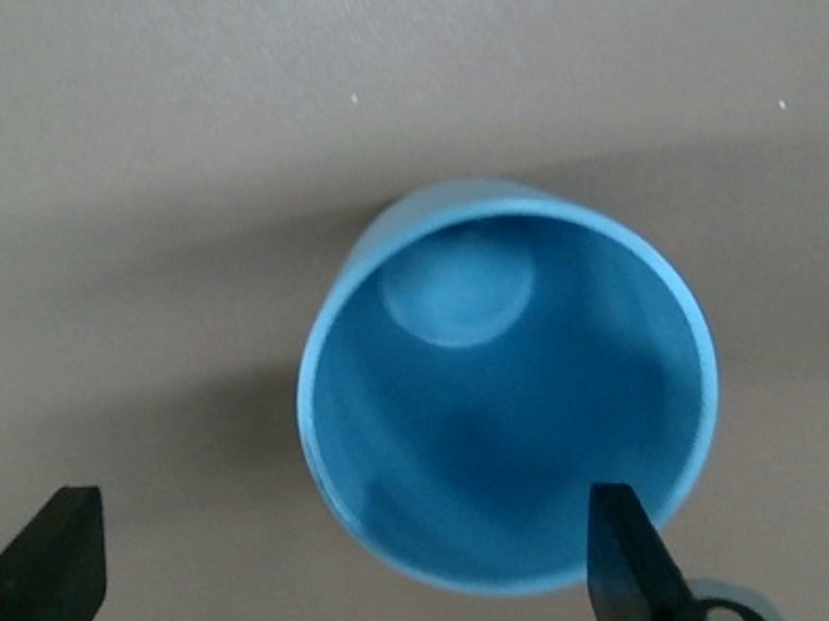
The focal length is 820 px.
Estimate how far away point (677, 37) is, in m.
0.239
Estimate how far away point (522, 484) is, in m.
0.202
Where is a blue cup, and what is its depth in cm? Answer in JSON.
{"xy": [509, 352], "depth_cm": 24.4}
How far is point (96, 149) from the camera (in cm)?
23.8
